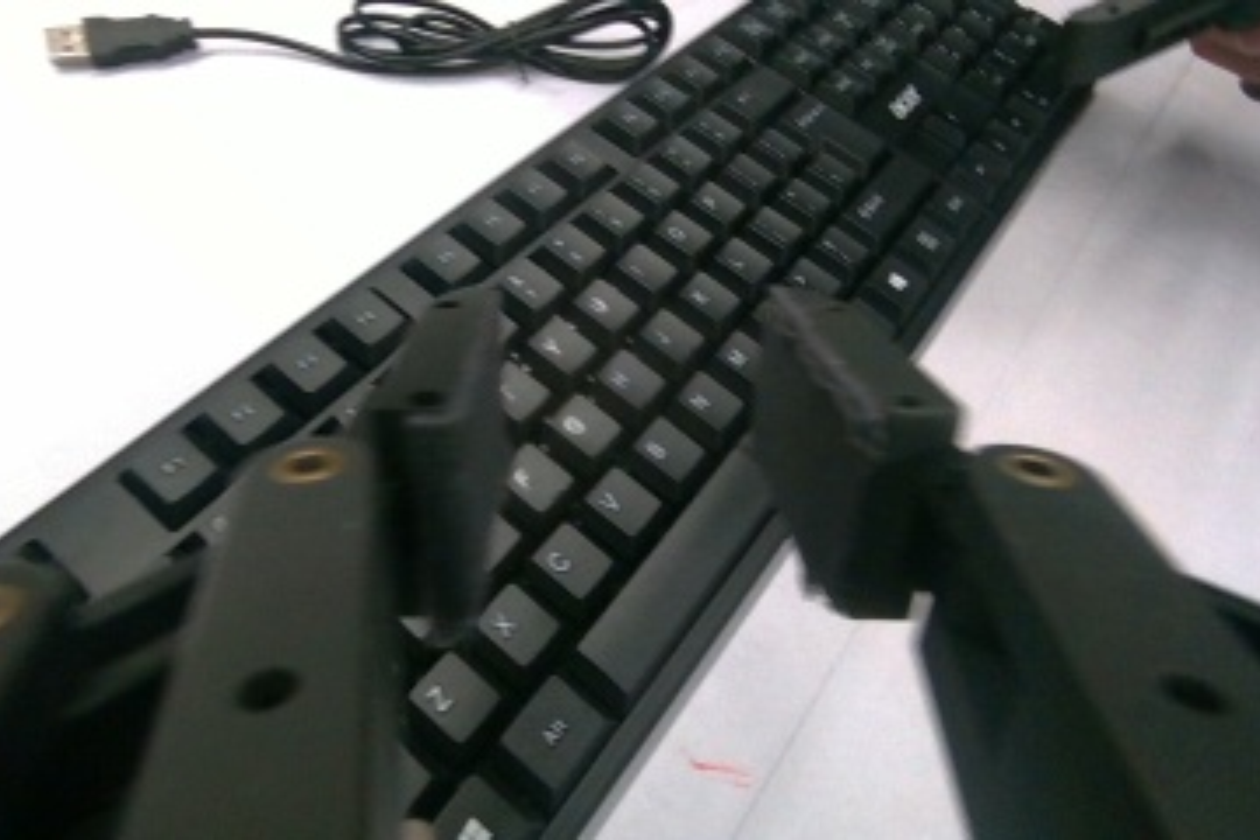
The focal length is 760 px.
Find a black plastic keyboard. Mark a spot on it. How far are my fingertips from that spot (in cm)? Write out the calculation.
Where the fingertips would meet: at (615, 386), depth ≈ 10.8 cm
Black plastic keyboard: at (813, 159), depth ≈ 25.1 cm
Ahead = object depth - fingertip depth = 25.1 - 10.8 = 14.3 cm
Right of the fingertips ≈ 7.2 cm
Down from the fingertips ≈ -8.2 cm
Straight-line distance = √(ahead² + right² + down²) = √(14.3² + 7.2² + (-8.2)²) = 18.0 cm
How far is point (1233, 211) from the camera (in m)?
0.305
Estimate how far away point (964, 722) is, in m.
0.071
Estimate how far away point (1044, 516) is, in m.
0.070
